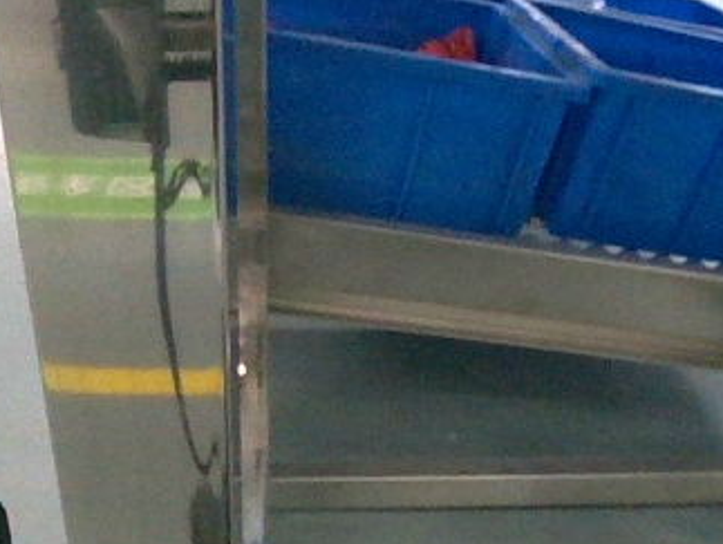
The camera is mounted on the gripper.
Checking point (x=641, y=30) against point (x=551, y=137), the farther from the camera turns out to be point (x=641, y=30).
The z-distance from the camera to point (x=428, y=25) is 44 inches.
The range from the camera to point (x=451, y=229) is 35 inches.
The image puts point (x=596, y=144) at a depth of 35 inches.
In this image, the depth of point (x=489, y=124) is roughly 33 inches.
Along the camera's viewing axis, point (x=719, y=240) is 38 inches out.
